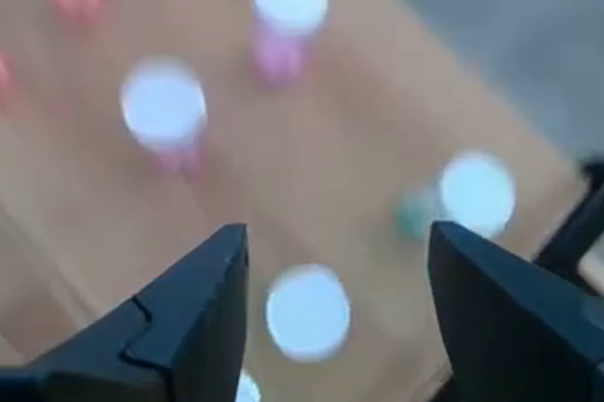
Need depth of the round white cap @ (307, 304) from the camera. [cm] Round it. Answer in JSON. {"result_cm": 18}
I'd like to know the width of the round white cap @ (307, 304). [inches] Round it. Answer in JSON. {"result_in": 1}
